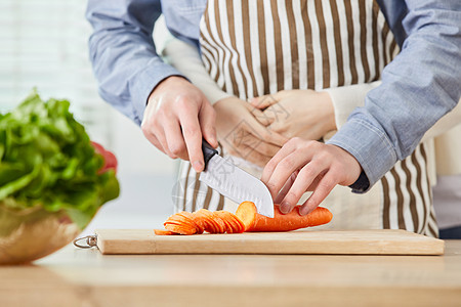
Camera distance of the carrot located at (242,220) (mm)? 1111 millimetres
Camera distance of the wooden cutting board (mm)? 1013 millimetres
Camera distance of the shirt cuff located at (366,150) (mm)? 1123 millimetres
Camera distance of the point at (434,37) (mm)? 1195 millimetres
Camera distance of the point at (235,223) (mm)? 1094 millimetres
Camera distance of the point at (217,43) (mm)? 1325 millimetres
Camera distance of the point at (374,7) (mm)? 1287 millimetres
